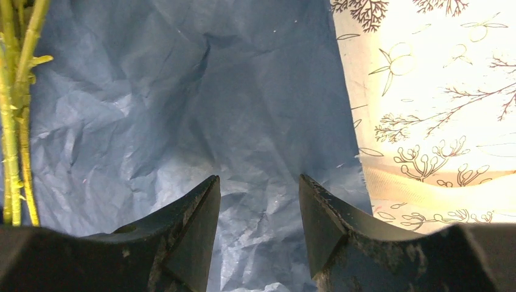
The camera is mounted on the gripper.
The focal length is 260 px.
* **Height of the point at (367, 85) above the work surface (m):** 0.00
